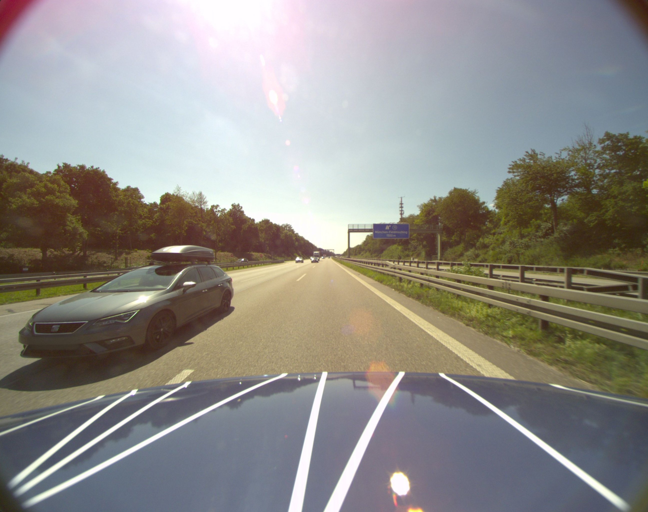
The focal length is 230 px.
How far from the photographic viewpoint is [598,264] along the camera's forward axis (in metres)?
22.0

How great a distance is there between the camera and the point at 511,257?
106 feet

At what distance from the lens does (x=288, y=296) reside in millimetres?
9624

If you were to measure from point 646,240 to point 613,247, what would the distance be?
3.64 metres

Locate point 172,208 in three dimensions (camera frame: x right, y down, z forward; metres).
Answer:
(-39.05, -12.86, 58.07)

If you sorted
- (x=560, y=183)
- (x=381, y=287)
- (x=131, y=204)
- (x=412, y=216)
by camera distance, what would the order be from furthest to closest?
(x=412, y=216) → (x=131, y=204) → (x=560, y=183) → (x=381, y=287)

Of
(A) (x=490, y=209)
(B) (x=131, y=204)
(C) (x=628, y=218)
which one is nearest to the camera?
(C) (x=628, y=218)

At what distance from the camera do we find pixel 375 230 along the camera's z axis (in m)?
50.1

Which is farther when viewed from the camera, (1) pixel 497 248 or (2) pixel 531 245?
(1) pixel 497 248

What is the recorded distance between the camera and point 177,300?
4.52 metres

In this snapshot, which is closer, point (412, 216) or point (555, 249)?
point (555, 249)

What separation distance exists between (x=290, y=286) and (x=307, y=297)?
376 centimetres

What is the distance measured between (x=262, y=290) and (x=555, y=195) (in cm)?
3610

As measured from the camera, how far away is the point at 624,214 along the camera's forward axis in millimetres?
21792

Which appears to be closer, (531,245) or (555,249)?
(555,249)

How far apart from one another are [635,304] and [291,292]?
32.6ft

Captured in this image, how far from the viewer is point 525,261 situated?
2985 cm

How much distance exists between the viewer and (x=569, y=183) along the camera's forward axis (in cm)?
2645

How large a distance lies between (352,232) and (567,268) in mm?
33985

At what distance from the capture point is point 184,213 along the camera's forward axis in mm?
54469

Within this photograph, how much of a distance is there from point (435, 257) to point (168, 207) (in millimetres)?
68481

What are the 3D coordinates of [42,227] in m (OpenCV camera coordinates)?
(-35.79, -3.89, 28.80)

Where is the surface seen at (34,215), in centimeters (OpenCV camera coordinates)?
(-3447, -514, 2700)
